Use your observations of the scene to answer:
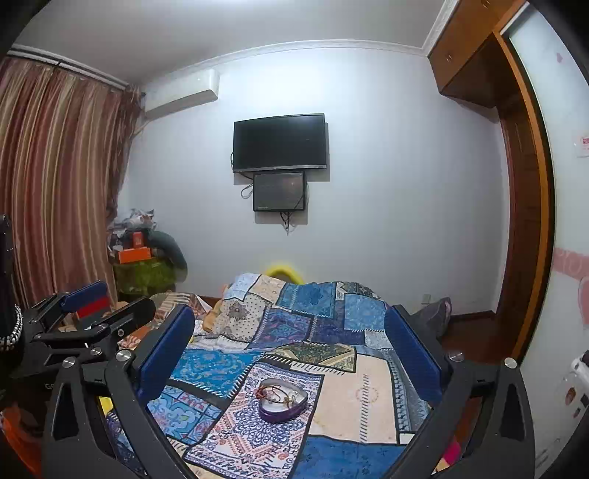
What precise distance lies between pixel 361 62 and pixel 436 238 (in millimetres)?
1629

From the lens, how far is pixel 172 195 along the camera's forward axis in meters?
1.90

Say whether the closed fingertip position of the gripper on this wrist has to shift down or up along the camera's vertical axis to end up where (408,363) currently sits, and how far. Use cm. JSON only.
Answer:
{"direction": "down", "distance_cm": 2.2}

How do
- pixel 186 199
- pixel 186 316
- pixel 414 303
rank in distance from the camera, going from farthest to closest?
1. pixel 186 199
2. pixel 414 303
3. pixel 186 316

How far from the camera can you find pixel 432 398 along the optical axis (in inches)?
2.50

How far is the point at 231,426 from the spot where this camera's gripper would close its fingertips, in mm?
366

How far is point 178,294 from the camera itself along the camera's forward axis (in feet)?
4.26

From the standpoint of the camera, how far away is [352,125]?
153.9 cm

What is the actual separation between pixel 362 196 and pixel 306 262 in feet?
2.16

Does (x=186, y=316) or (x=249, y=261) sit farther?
(x=249, y=261)

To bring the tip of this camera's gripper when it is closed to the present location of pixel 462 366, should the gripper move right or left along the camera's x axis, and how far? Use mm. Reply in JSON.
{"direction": "right", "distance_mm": 69}

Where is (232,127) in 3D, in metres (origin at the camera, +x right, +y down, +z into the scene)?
(-0.464, -0.983, 1.718)

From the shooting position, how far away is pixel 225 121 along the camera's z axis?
172.0 cm

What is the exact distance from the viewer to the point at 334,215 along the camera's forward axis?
5.464 feet

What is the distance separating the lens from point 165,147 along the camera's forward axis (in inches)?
73.25

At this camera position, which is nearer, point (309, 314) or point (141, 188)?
point (309, 314)

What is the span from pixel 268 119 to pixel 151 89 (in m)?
1.64

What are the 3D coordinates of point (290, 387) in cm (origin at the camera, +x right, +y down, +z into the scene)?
(0.7, 29.4, 39.8)

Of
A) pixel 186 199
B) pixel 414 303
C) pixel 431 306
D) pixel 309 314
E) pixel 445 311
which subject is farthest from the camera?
pixel 186 199

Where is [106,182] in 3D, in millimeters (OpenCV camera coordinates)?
(-1746, -592, 1640)

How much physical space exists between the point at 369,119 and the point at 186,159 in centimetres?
160.2

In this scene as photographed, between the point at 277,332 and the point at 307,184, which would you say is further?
the point at 307,184

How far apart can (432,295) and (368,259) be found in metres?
0.69

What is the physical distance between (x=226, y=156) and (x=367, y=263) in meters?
1.43

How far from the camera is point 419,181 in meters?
1.50

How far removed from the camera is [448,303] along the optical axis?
1380 mm

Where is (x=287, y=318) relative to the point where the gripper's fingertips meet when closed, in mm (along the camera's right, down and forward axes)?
(3, 261, 744)
